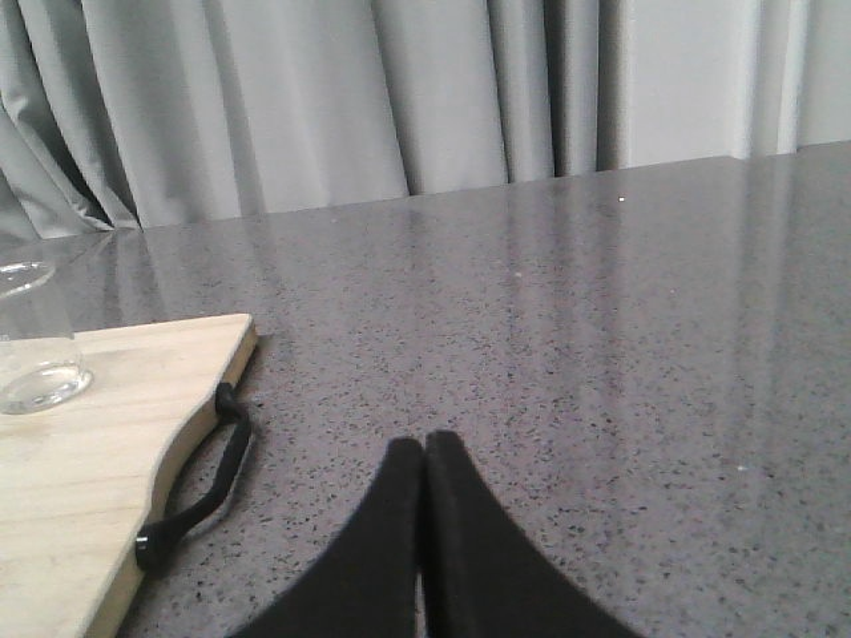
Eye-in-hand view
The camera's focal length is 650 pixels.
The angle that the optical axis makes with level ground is 24 degrees.
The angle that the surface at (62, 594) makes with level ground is 2 degrees.
